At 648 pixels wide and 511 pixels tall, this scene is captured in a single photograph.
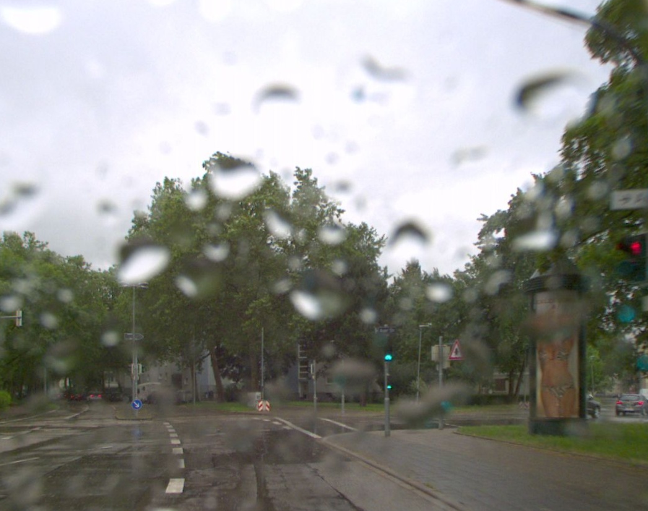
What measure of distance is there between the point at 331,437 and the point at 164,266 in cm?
3164

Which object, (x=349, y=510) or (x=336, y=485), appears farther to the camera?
(x=336, y=485)

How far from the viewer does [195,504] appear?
7451 millimetres

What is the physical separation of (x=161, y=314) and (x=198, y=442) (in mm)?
27976

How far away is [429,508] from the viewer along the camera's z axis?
23.7 ft

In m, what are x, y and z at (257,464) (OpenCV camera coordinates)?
(-1.39, 4.20, 11.69)

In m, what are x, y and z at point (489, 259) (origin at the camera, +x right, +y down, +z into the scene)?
(13.09, 0.66, 51.18)

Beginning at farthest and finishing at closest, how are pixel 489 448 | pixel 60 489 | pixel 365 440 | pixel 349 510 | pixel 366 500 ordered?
1. pixel 365 440
2. pixel 489 448
3. pixel 60 489
4. pixel 366 500
5. pixel 349 510

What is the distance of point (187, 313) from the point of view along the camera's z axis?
45.9 metres

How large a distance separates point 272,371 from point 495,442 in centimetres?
5578

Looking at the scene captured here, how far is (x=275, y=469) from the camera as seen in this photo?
10.9 m

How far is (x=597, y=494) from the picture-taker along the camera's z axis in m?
7.84

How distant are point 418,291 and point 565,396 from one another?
42.9m

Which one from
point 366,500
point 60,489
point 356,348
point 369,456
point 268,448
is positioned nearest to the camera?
point 366,500

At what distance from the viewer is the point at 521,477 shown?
9.65m

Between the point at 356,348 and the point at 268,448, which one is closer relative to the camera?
the point at 268,448

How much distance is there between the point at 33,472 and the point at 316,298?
4166 centimetres

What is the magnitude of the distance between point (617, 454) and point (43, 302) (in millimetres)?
41092

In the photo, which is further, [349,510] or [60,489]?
[60,489]

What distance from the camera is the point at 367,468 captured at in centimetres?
1090

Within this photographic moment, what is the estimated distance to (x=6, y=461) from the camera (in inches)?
470

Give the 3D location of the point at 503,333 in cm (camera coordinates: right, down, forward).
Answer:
(1385, 626, 4838)

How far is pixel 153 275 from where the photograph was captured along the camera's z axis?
155 ft
